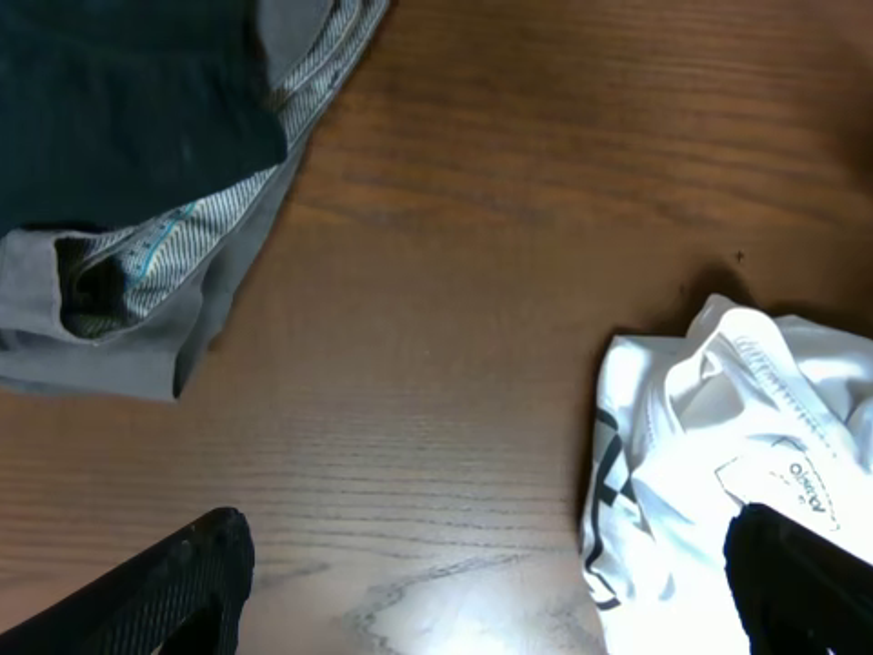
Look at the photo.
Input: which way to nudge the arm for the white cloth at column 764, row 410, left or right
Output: I'm going with right.
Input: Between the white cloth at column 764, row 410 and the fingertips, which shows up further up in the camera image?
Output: In the camera image, the white cloth at column 764, row 410 appears further up.
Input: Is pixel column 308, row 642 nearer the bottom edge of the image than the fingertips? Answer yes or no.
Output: Yes.
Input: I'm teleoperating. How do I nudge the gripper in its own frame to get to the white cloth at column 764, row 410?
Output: It's 12.2 centimetres right, 7.6 centimetres down and 14.9 centimetres forward in the gripper's frame.
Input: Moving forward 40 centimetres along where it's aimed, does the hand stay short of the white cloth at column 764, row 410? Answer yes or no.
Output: No
